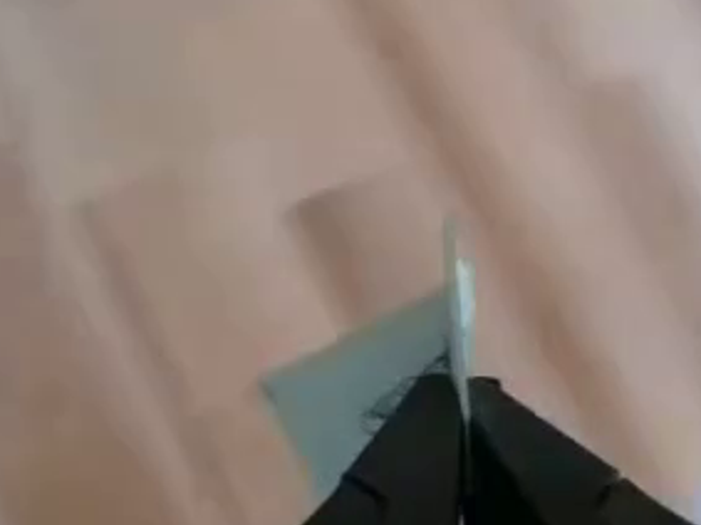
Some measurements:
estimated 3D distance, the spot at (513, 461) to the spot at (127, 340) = 12.8 centimeters
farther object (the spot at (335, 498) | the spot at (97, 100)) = the spot at (97, 100)
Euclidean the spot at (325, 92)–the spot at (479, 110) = 4.1 centimeters
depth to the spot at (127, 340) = 18.6 centimeters
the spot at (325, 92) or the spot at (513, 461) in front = the spot at (513, 461)
